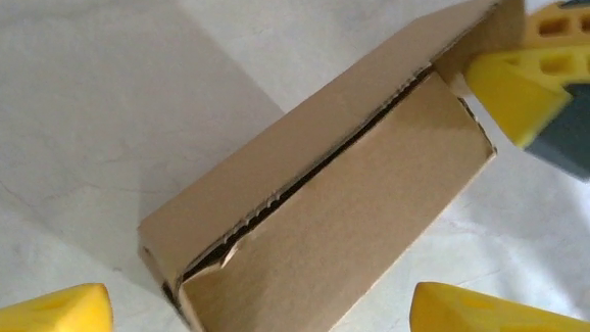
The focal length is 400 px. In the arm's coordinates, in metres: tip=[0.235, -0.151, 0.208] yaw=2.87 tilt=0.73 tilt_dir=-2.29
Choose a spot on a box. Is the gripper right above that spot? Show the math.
Box: at (266, 249)
Going straight down, the gripper lands at: (215, 284)
Offset right in the image: about 0.019 m
Offset up in the image: about 0.011 m
Image right, in the arm's axes = (cos(yaw), sin(yaw)) = (cos(2.87), sin(2.87)) = (-0.963, 0.268)
Image up, in the arm's axes = (-sin(yaw), cos(yaw)) = (-0.268, -0.963)
Move = offset right * image right + offset up * image up = 0.019 * (-0.963, 0.268) + 0.011 * (-0.268, -0.963) = (-0.021, -0.006) m
New position = tip + move = (0.235, -0.151) + (-0.021, -0.006) = (0.214, -0.157) m
Length of the move = sqrt((-0.021)^2 + (-0.006)^2) = 0.022 m
Lined up (within 0.02 m)? 0.022 >= 0.02, so no
